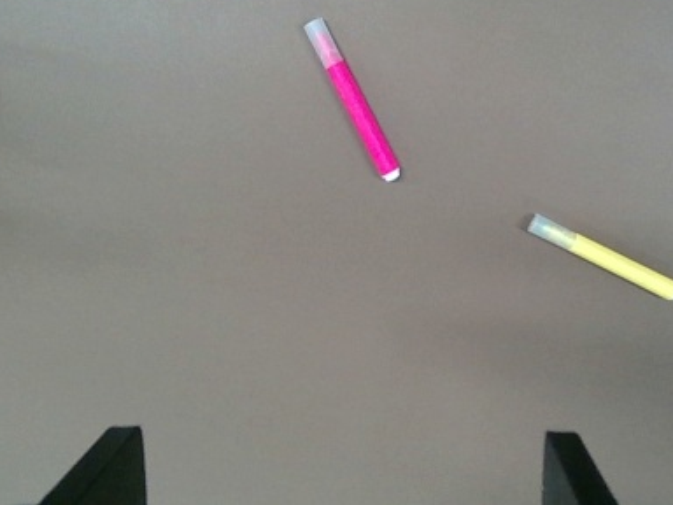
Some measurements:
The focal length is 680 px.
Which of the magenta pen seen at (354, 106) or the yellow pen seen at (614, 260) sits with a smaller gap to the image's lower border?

the yellow pen

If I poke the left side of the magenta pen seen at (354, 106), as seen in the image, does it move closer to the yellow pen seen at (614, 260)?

yes

